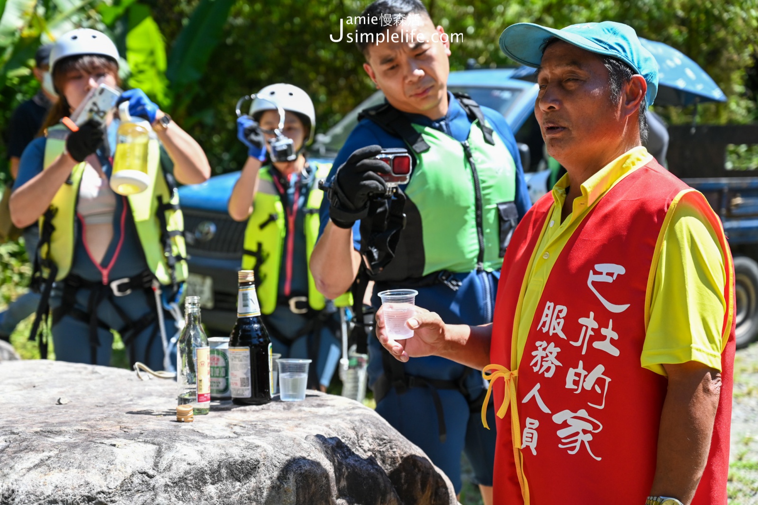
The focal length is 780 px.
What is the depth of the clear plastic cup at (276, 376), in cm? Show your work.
Opposite edges: (276, 352), (276, 393)
Real size ≈ 15.3 cm
Size in the image = 393 − 352 = 41 px
Depth = focal length × real size ÷ size in the image = 780 × 15.3 ÷ 41 = 291.1 cm
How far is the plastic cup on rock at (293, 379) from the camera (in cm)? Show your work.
Opposite edges: (294, 358), (294, 401)
Real size ≈ 15.2 cm
Size in the image = 401 − 358 = 43 px
Depth = focal length × real size ÷ size in the image = 780 × 15.2 ÷ 43 = 275.7 cm
